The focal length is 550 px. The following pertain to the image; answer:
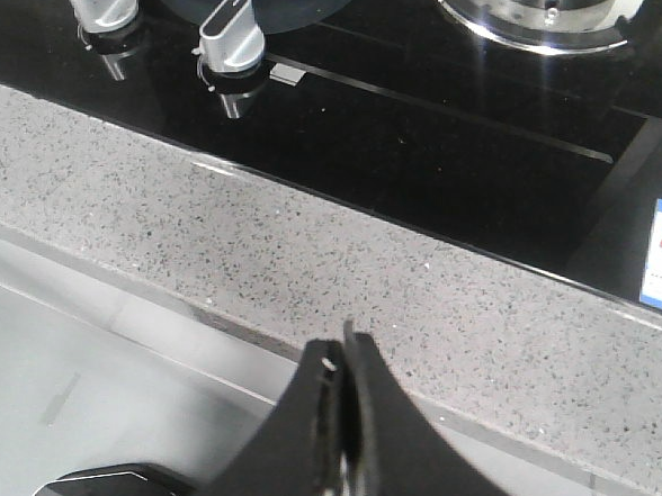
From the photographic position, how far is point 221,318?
0.984 feet

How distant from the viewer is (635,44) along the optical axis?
1.176 feet

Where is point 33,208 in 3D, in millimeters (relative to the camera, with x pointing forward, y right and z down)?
(325, -173, -23)

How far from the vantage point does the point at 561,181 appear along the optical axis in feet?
1.052

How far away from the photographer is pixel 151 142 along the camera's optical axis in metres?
0.342

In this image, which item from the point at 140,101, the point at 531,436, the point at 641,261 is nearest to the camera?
the point at 531,436

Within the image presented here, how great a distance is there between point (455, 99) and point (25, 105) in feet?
0.904

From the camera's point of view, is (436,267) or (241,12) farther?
(241,12)

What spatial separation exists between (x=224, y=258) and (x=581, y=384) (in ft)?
0.641

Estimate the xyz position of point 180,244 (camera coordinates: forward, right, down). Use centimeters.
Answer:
(31.4, -8.5, -0.2)

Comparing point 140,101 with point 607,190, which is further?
point 140,101

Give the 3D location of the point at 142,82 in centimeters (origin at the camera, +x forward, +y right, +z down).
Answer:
(35.9, -12.3, -10.8)

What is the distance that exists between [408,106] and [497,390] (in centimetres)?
17.7

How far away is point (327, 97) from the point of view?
0.351 metres

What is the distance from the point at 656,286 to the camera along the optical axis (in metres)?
0.292

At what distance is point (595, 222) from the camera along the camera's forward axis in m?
0.309

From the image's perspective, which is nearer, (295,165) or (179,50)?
(295,165)

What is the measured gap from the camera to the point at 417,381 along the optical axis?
28.0 centimetres

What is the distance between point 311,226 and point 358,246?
30 mm

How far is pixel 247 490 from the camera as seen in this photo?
66 mm

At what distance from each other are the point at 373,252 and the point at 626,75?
0.204 metres

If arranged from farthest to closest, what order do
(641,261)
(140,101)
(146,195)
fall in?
(140,101)
(146,195)
(641,261)

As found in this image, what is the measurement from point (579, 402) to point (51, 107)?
1.152 feet
